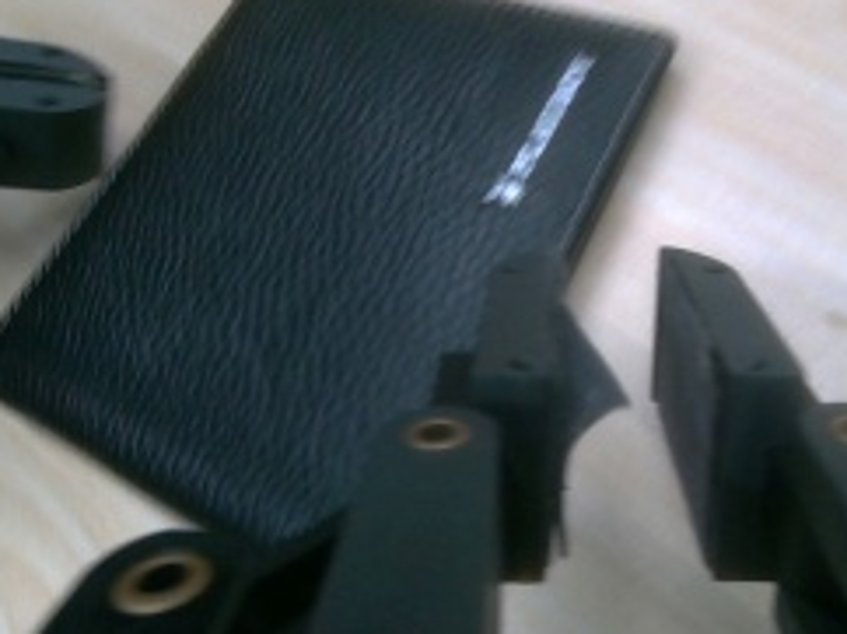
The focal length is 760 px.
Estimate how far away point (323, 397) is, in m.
0.134
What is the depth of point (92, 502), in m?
0.146
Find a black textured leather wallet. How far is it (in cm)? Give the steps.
Pixel: (383, 145)
Opposite edges: (145, 484), (499, 1)
Apparent span = √((499 − 145)² + (484 − 1)²) = 599 px
Actual span ≈ 11.5 cm
Distance = focal length × actual span ÷ apparent span = 760 × 11.5 ÷ 599 = 14.6 cm
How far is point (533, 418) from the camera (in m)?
0.075
